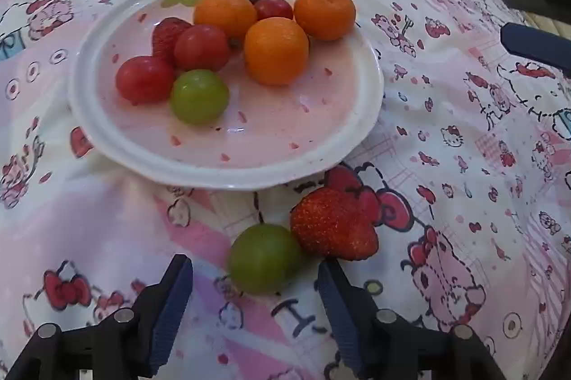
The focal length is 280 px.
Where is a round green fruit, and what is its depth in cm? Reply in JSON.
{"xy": [266, 257], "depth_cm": 11.0}
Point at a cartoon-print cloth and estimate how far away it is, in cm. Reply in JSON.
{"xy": [18, 228], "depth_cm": 10.3}
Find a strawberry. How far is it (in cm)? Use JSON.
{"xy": [331, 222], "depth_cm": 11.3}
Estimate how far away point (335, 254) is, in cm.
10.9
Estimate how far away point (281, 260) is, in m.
0.110
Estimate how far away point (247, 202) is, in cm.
13.7
